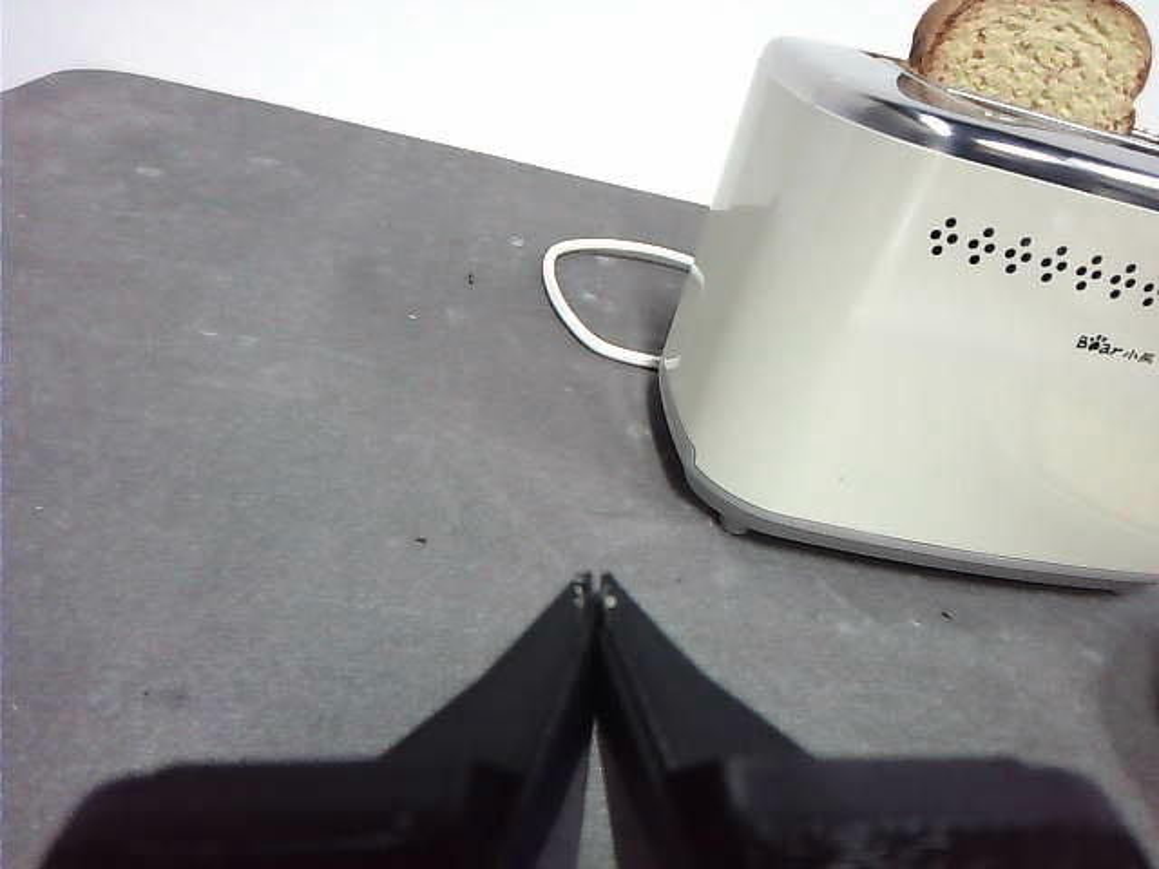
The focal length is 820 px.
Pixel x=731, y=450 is 0.042 metres above the work surface.
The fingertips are 0.123 metres off the work surface.
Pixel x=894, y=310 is 0.122 metres above the work surface.
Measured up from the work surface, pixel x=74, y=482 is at 0.000 metres.
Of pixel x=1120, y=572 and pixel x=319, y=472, pixel x=319, y=472 is lower.
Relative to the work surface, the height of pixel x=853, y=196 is 0.153 metres.
